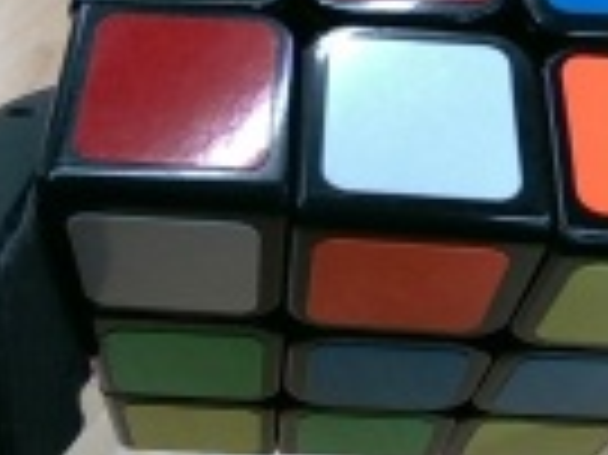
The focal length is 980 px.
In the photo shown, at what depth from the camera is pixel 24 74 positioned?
0.968 feet

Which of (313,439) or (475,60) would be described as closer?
(475,60)

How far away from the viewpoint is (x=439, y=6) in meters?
0.085

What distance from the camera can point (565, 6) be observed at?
8.5cm

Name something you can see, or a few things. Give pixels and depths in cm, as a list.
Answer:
- cube (412, 69): 8.2 cm

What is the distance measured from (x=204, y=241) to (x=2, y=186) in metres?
0.018

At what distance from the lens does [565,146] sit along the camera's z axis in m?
0.080

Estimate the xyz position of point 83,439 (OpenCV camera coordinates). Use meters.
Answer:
(-0.050, 0.048, 0.226)

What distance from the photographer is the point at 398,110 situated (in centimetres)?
8.0

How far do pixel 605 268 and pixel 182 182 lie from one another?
35 mm

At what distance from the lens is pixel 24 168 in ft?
0.280

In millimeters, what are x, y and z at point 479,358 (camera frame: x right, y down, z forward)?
(16, 12, 94)

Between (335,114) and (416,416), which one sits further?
(416,416)

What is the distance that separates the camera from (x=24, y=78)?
294 millimetres

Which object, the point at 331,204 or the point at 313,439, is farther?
the point at 313,439

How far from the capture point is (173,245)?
3.18 inches
